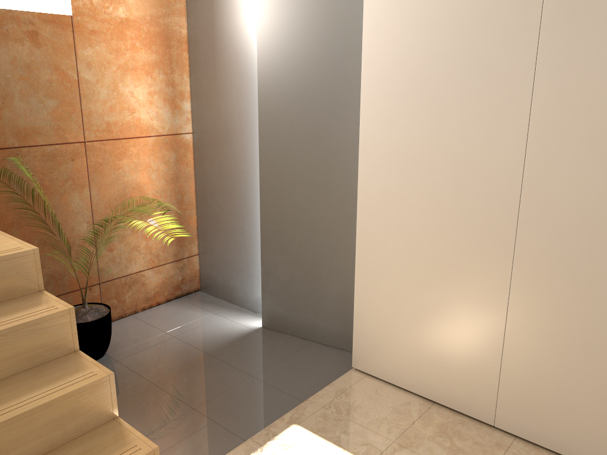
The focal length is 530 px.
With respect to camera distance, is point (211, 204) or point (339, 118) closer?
point (339, 118)

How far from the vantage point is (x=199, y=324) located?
3512 millimetres

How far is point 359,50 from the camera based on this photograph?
2.71 meters

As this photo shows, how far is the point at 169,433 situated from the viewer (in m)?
2.42

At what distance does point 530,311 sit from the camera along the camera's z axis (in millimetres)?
2200

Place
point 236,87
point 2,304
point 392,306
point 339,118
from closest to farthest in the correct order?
point 2,304 → point 392,306 → point 339,118 → point 236,87

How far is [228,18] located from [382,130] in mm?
1451

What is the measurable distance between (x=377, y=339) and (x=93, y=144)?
6.75 ft

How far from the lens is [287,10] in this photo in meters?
2.87

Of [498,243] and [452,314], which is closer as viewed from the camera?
[498,243]

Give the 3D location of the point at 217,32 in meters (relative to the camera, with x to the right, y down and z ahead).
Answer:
(-0.56, -1.26, 3.40)

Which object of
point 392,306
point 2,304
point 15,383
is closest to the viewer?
point 15,383

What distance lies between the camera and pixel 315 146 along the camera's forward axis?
9.74 ft

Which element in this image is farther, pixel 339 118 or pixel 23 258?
pixel 339 118

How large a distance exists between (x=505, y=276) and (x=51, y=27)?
2708 millimetres

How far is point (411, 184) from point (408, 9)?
0.77m

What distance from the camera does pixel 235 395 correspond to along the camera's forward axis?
2721 millimetres

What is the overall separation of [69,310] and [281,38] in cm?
183

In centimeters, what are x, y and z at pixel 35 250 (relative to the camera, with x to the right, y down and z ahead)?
(-106, 9, 208)

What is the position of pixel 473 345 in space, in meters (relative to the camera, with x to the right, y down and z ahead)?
(0.78, 0.54, 2.40)

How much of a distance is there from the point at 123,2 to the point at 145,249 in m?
1.59

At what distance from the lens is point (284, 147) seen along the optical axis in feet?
10.1

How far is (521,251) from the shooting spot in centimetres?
217
